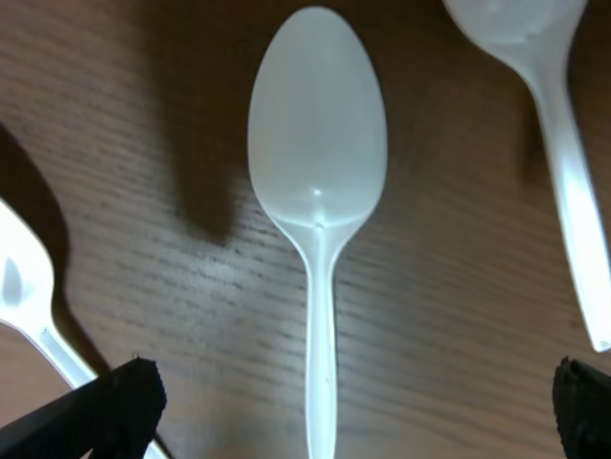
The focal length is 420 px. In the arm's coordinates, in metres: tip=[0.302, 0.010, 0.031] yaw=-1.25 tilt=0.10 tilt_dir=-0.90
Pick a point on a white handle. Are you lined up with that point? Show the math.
White handle: at (584, 237)
Going straight down, the gripper lands at: (337, 283)
Offset right in the image ≈ 0.079 m
Offset up in the image ≈ 0.015 m
Image right, in the arm's axes = (cos(yaw), sin(yaw)) = (cos(-1.25), sin(-1.25)) = (0.315, -0.949)
Image up, in the arm's axes = (-sin(yaw), cos(yaw)) = (0.949, 0.315)
Move = offset right · image right + offset up · image up = 0.079 · (0.315, -0.949) + 0.015 · (0.949, 0.315) = (0.039, -0.070) m
Goal = tip + move = (0.302, 0.010) + (0.039, -0.070) = (0.341, -0.060) m
Distance to move = √(0.039² + (-0.070)²) = 0.080 m
Lined up (within 0.02 m)? 0.080 ≥ 0.02, so no
